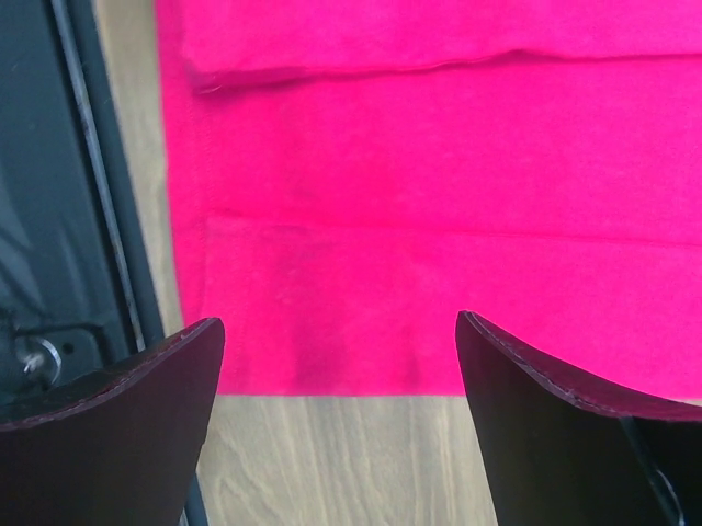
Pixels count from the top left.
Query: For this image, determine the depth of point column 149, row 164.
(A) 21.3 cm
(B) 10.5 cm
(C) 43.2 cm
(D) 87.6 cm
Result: (A) 21.3 cm
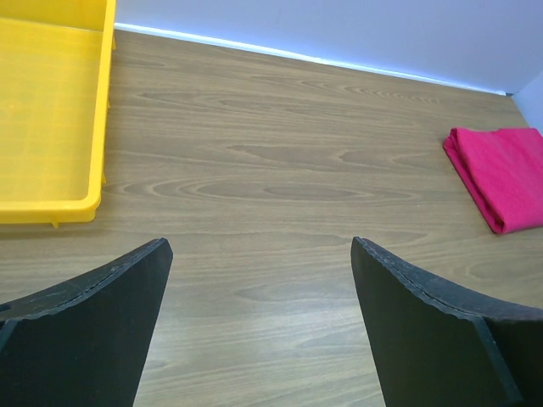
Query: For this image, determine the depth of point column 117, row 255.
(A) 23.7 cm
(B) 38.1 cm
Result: (B) 38.1 cm
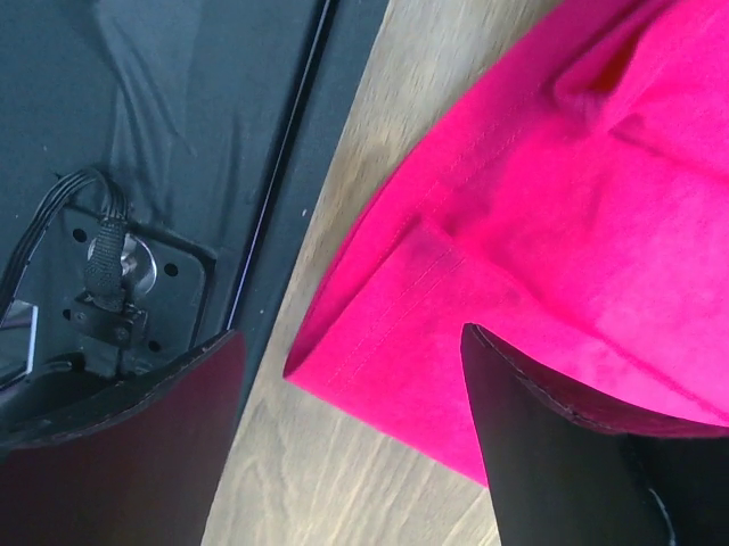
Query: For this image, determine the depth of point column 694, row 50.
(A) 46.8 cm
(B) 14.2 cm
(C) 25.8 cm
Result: (B) 14.2 cm
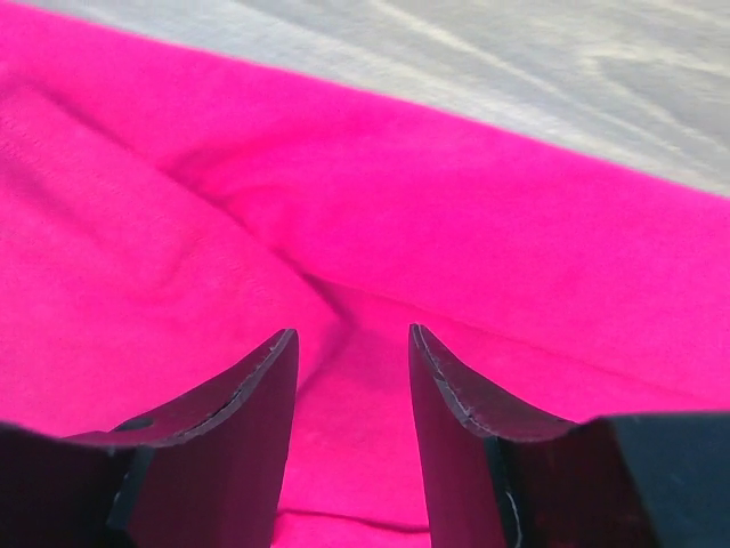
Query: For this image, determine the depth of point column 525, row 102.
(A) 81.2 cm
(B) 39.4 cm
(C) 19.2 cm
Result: (C) 19.2 cm
